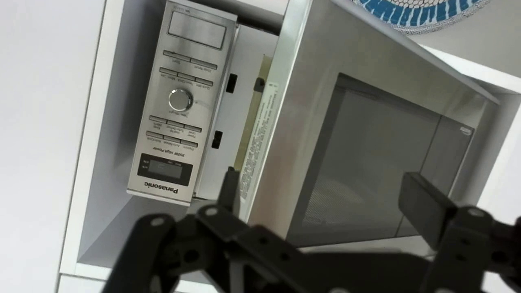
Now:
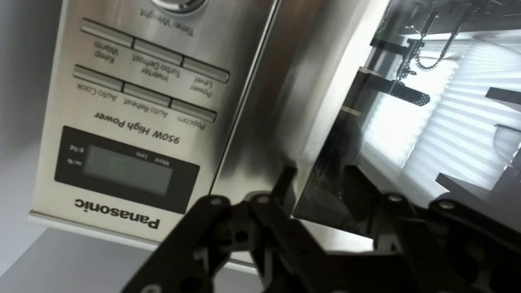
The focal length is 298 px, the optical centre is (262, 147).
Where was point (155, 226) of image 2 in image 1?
[176, 192]
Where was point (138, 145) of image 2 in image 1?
[169, 158]
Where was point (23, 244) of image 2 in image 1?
[104, 225]
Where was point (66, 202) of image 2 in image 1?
[141, 183]
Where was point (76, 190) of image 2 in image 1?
[145, 178]
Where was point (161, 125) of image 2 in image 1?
[177, 150]
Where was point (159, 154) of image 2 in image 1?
[177, 161]
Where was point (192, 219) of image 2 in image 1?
on the gripper
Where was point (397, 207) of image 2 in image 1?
on the gripper
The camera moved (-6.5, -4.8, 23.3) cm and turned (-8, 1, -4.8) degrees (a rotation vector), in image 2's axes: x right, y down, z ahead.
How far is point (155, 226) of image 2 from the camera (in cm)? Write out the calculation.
Match in image 1: (176, 192)
Lens distortion: small
Corrected for the turn = (176, 192) rotated by (8, -1, 4.8) degrees = (169, 143)
Parallax in y = 143 - 226 = -83 px
Pixels from centre = 143 - 147 = -4 px
Depth = (focal length × move down - pixels from centre × move ahead) / parallax = (298 × (-4.8) - (-4) × 23.3) / (-83) = (-1430.4 - (-93.2)) / (-83) = -1337.2 / (-83) = 16.1 cm
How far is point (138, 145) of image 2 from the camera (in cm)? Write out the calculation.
Match in image 1: (169, 158)
Lens distortion: small
Corrected for the turn = (169, 158) rotated by (8, -1, 4.8) degrees = (164, 108)
Parallax in y = 108 - 145 = -37 px
Pixels from centre = 108 - 147 = -39 px
Depth = (focal length × move down - pixels from centre × move ahead) / parallax = (298 × (-4.8) - (-39) × 23.3) / (-37) = (-1430.4 - (-908.7)) / (-37) = -521.7 / (-37) = 14.1 cm
